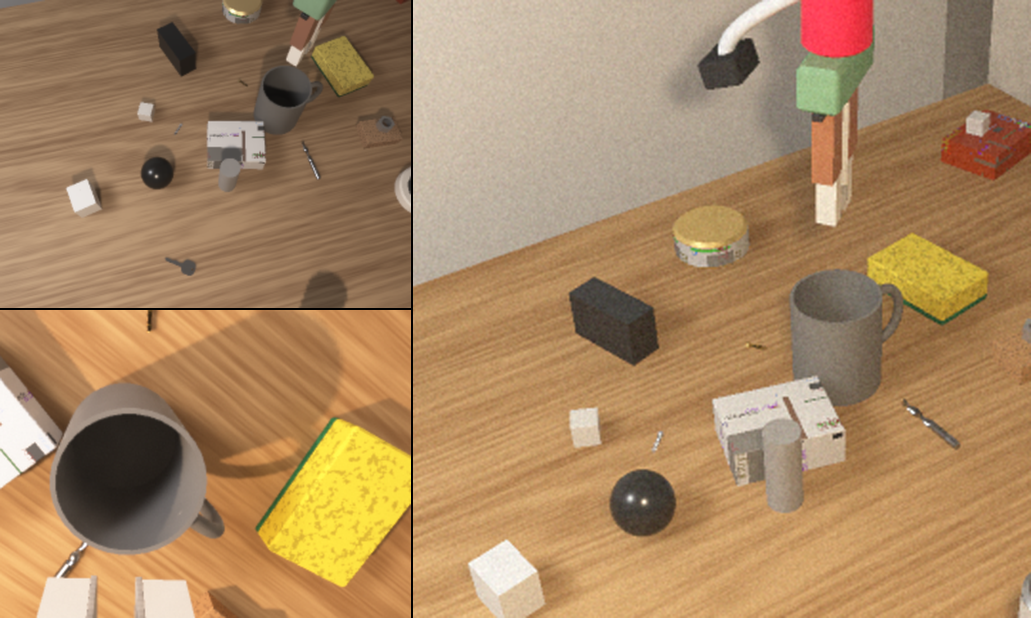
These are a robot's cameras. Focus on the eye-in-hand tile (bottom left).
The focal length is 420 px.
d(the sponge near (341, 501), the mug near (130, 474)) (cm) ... 15.4
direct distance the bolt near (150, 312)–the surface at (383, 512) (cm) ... 22.1
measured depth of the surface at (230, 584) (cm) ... 37.8
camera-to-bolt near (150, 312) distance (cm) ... 28.7
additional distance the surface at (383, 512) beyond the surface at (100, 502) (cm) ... 5.6
